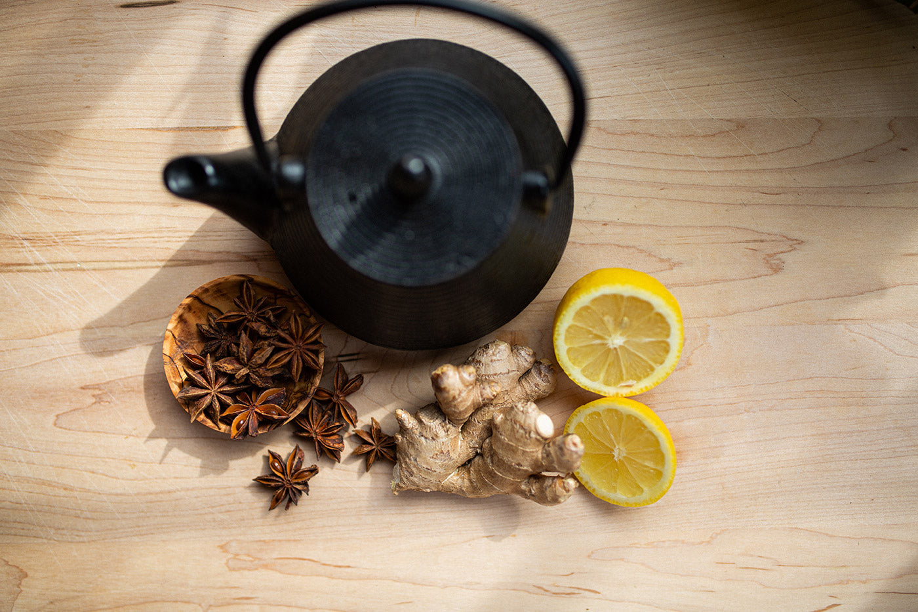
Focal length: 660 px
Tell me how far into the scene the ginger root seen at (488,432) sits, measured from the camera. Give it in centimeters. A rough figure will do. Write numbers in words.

Thirty-two centimetres.

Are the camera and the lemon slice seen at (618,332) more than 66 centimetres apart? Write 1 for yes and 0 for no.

0

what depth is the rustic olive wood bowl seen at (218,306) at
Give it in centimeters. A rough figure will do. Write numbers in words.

Thirty-two centimetres.

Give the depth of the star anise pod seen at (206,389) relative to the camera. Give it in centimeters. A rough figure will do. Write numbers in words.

Thirty-one centimetres.

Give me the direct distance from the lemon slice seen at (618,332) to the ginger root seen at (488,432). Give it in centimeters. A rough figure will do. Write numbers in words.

Eight centimetres.

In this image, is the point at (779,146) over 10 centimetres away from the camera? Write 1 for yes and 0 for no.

1

